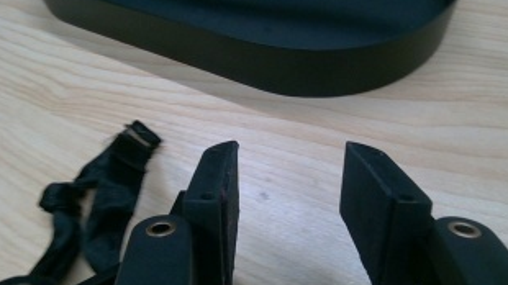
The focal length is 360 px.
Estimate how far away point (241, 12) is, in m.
0.22
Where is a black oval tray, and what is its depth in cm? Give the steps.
Pixel: (302, 28)
Edges: (86, 29), (444, 29)
Apparent span = 444 - 86 = 358 px
True span ≈ 21.0 cm
Distance = focal length * true span / apparent span = 360 * 21.0 / 358 = 21.1 cm
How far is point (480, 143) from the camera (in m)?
0.16
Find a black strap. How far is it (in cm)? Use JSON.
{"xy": [110, 174], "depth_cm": 15.5}
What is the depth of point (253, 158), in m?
0.16
